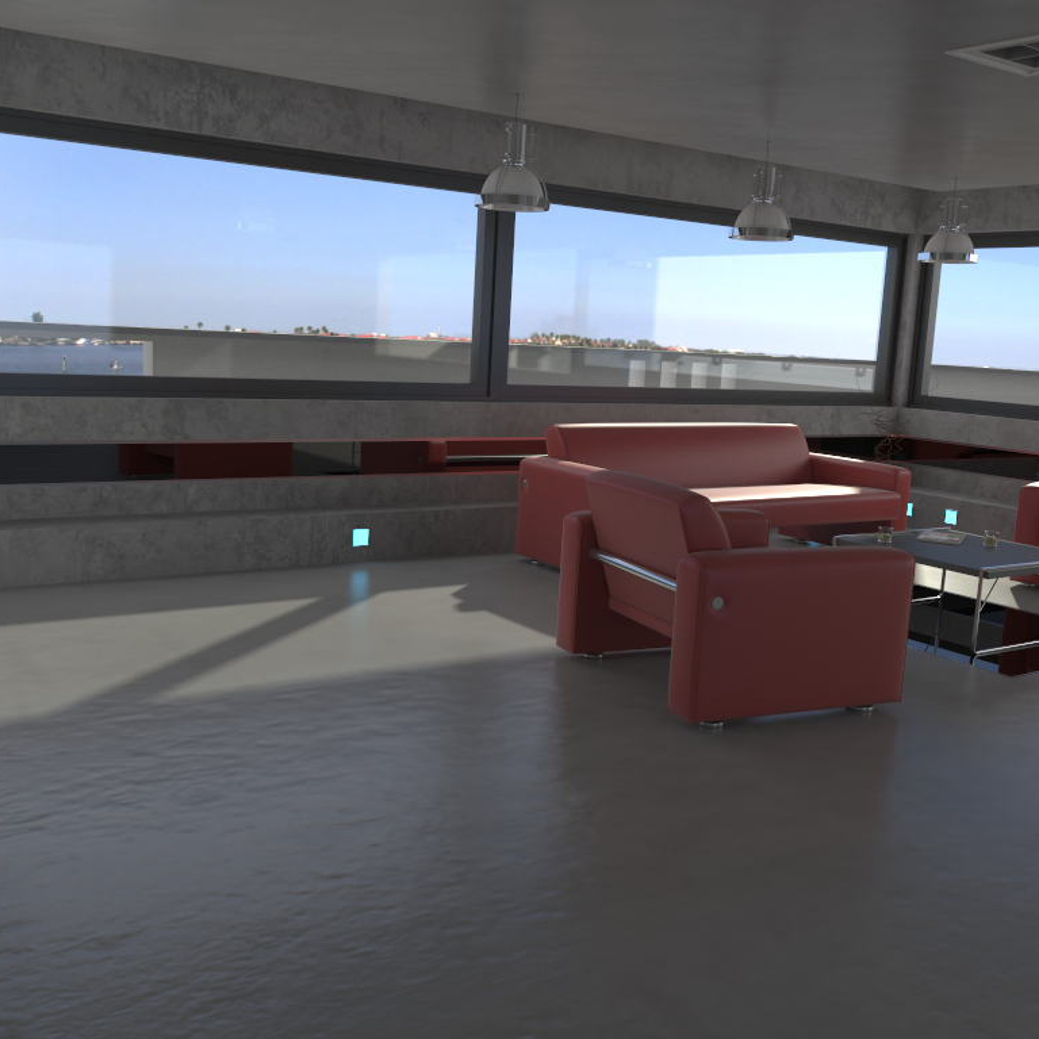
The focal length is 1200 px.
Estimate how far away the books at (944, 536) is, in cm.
680.7
